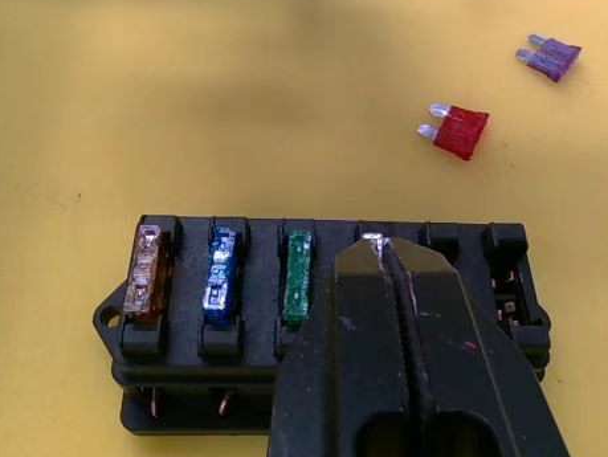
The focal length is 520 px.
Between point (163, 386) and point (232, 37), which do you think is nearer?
point (163, 386)

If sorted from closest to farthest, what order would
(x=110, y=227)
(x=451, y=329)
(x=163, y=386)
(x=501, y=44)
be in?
(x=451, y=329), (x=163, y=386), (x=110, y=227), (x=501, y=44)

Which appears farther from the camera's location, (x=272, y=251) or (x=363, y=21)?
(x=363, y=21)

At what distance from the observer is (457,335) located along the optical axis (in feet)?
0.216

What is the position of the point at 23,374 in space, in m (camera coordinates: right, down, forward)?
(-0.065, 0.034, 0.124)

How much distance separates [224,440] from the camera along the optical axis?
4.70 inches

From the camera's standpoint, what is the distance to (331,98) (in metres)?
0.161

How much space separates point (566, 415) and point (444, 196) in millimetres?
63

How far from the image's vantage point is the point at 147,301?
0.349 feet

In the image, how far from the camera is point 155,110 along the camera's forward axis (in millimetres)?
157

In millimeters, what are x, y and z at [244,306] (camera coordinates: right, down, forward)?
(-13, 16, 113)

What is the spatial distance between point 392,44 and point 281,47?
3.7cm

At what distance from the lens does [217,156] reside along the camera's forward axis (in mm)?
151

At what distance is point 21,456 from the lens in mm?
116

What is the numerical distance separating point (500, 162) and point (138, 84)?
0.370ft

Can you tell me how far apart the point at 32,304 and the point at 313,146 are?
84 millimetres

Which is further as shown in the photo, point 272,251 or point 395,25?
point 395,25

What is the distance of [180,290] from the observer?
0.114 meters

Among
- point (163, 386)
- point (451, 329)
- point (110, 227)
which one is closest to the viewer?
point (451, 329)

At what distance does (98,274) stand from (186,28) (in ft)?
0.288

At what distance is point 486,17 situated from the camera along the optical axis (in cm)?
17.9

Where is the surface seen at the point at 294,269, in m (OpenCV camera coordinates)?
(-0.002, 0.009, 0.113)

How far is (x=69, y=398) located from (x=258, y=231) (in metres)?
0.057
